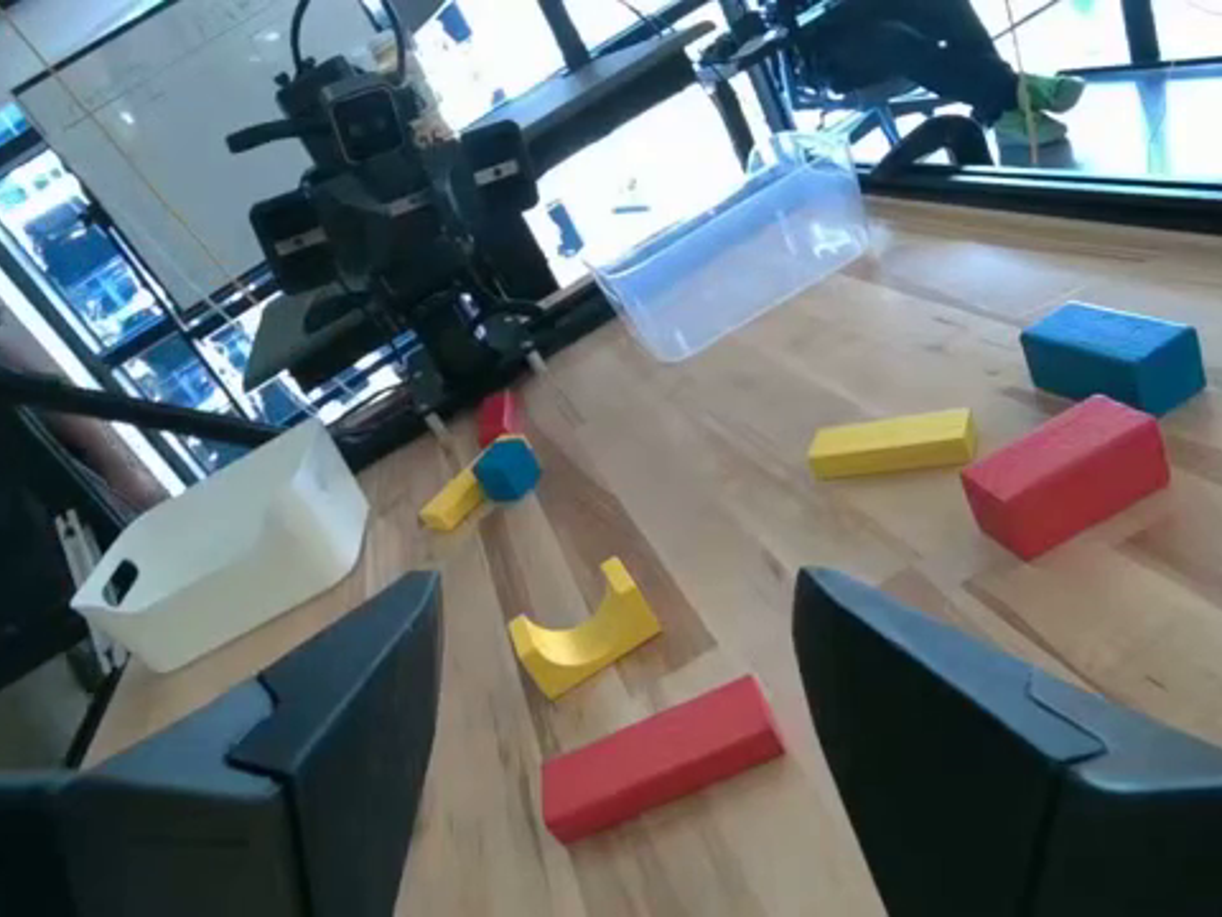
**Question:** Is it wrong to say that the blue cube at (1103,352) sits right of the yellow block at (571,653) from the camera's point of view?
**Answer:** No

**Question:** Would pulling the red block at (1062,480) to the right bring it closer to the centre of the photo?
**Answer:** No

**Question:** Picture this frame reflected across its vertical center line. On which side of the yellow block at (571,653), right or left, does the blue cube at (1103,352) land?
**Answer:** Left

